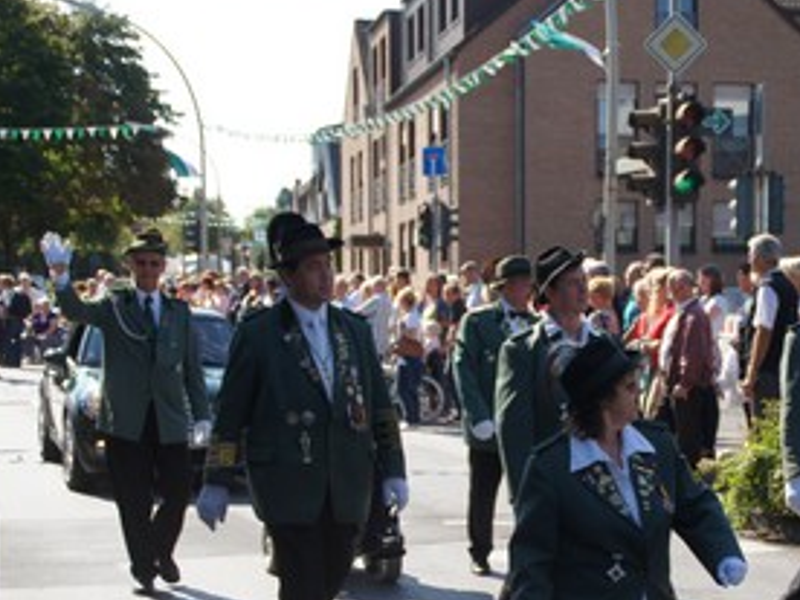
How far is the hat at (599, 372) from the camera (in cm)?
495.9
